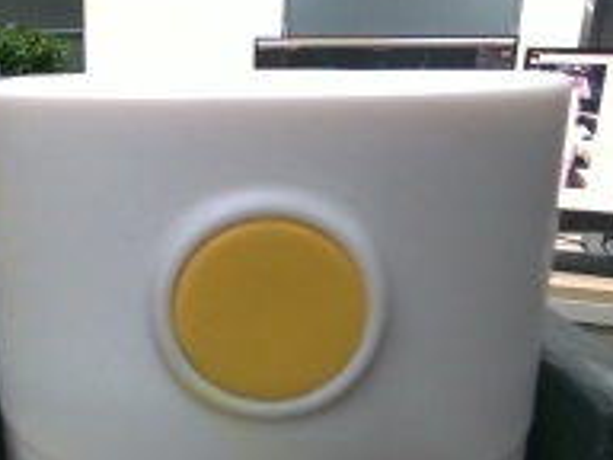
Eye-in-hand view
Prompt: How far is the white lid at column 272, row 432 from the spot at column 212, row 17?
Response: 399.8 centimetres

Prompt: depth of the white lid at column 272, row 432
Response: 6.1 centimetres

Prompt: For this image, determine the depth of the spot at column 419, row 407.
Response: 6.5 centimetres

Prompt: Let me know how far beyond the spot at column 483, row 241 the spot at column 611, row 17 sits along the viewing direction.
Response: 345.2 centimetres

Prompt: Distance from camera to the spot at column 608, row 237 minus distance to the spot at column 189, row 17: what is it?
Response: -213.7 centimetres

